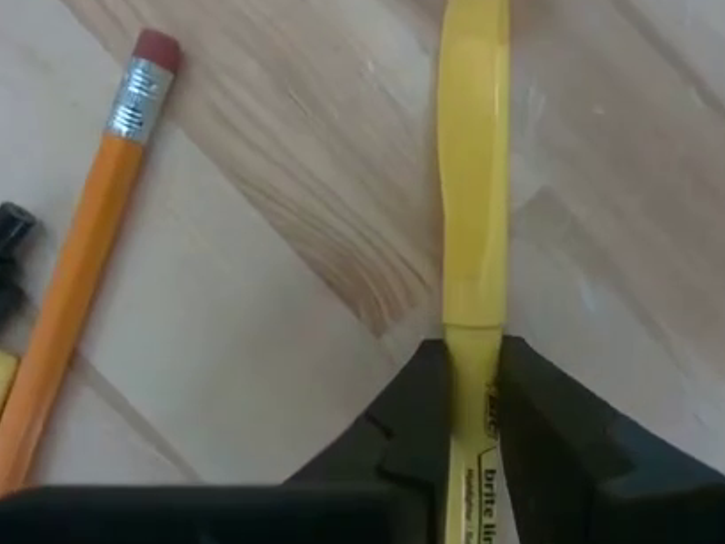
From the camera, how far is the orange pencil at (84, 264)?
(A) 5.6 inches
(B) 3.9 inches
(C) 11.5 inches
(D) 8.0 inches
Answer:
(B)
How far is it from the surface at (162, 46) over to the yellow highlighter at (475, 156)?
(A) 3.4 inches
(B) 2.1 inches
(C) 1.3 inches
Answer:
(B)
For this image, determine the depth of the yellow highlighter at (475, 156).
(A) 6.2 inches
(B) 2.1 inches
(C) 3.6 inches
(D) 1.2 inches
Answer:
(C)
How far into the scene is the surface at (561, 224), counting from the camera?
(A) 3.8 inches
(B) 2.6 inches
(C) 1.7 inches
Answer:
(A)
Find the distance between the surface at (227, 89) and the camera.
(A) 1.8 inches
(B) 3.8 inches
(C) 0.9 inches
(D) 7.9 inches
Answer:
(B)
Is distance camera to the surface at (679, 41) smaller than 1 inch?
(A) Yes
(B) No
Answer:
(B)
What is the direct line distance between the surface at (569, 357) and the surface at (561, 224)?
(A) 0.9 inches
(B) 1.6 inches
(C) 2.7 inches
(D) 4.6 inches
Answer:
(A)
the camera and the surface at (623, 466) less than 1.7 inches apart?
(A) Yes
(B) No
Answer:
(B)
